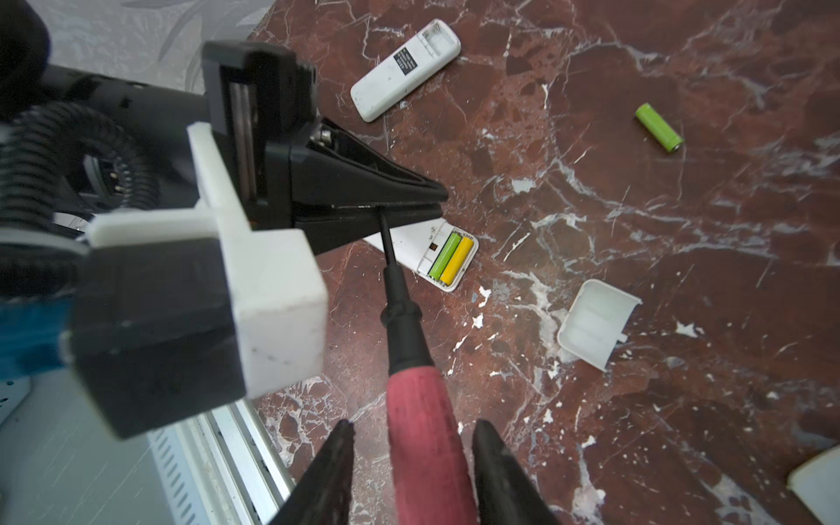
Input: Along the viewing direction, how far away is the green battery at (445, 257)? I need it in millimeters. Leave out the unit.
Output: 268
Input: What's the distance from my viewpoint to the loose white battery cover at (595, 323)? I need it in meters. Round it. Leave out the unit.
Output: 0.22
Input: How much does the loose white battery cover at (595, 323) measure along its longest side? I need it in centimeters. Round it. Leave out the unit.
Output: 6
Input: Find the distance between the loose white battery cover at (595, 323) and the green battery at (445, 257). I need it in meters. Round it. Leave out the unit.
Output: 0.13
